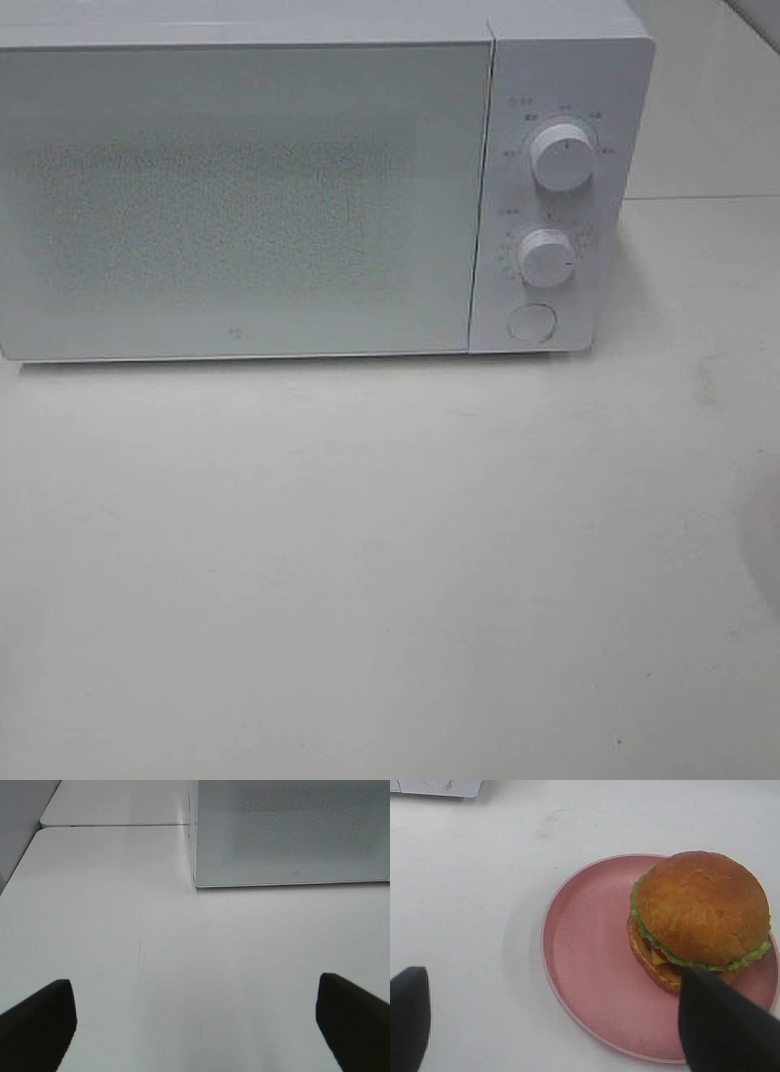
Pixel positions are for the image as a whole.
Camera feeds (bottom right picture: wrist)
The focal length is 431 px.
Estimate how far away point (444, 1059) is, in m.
0.346
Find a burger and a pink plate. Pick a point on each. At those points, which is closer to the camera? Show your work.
Burger: at (700, 916), depth: about 32.6 cm
Pink plate: at (590, 961), depth: about 39.7 cm
Comparison: 32.6 < 39.7
Answer: burger
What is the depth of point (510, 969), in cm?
39.6
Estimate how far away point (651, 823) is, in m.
0.527
